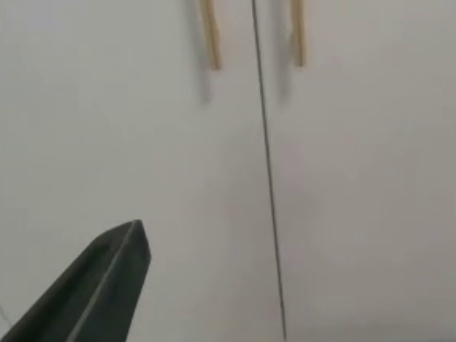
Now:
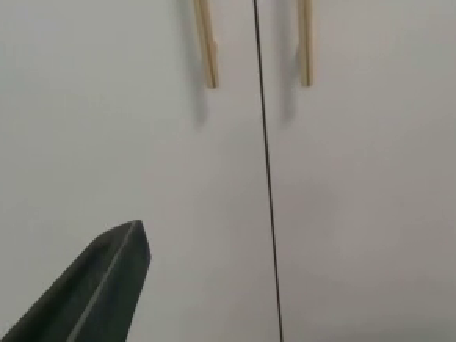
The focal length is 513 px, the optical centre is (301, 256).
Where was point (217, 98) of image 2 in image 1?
[220, 81]
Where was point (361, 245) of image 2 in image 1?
[354, 217]
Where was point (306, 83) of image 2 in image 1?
[300, 64]
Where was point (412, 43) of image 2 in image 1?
[394, 25]
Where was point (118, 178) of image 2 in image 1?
[130, 155]
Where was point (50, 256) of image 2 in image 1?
[67, 232]
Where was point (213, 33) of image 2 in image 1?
[216, 19]
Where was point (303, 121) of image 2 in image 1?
[297, 99]
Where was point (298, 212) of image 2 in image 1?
[295, 186]
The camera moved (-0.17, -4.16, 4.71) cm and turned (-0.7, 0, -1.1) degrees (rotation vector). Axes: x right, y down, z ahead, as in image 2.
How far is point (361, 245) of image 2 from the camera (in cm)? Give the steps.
Match in image 1: (354, 217)
Lens distortion: small
Corrected for the turn = (354, 217) rotated by (0.7, 0, 1.1) degrees = (355, 212)
Parallax in y = 212 - 245 = -33 px
Pixels from centre = 212 - 256 = -44 px
Depth = (focal length * move down - pixels from centre * move ahead) / parallax = (513 * (-4.16) - (-44) * 4.71) / (-33) = (-2134.08 - (-207.24)) / (-33) = -1926.84 / (-33) = 58.4 cm
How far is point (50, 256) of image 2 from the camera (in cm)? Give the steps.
Match in image 1: (67, 232)
Lens distortion: small
Corrected for the turn = (67, 232) rotated by (0.7, 0, 1.1) degrees = (67, 221)
Parallax in y = 221 - 256 = -35 px
Pixels from centre = 221 - 256 = -35 px
Depth = (focal length * move down - pixels from centre * move ahead) / parallax = (513 * (-4.16) - (-35) * 4.71) / (-35) = (-2134.08 - (-164.85)) / (-35) = -1969.23 / (-35) = 56.3 cm
